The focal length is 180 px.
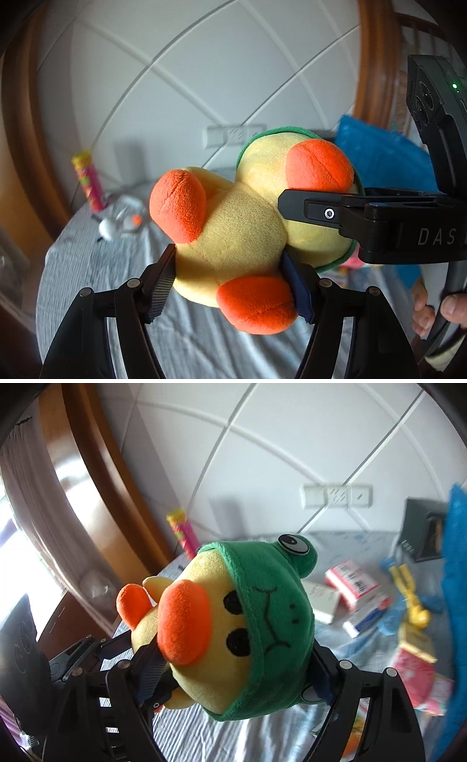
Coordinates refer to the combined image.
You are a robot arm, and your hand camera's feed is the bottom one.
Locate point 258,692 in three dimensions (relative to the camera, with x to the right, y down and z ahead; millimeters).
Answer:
(12, 55, 75)

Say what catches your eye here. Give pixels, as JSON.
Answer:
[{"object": "yellow toy", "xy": [408, 593]}]

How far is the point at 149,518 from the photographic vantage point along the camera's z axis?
0.677 metres

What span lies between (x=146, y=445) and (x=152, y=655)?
30.27 inches

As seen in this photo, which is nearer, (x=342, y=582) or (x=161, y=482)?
(x=342, y=582)

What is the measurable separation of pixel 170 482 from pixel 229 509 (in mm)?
267

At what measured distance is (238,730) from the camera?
0.245 meters

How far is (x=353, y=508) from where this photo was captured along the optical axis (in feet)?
1.616

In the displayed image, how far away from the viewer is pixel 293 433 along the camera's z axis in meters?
0.388

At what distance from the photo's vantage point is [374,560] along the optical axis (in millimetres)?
419

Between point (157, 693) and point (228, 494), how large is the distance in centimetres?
64.3

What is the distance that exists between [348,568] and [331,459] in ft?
1.179

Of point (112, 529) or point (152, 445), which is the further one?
point (112, 529)

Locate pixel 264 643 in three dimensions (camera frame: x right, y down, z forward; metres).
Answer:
(0.015, 0.029, 0.079)

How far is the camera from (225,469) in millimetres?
539

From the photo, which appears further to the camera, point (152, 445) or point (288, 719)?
point (152, 445)

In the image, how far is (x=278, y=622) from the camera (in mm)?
83

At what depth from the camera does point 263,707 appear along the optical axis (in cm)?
8.0
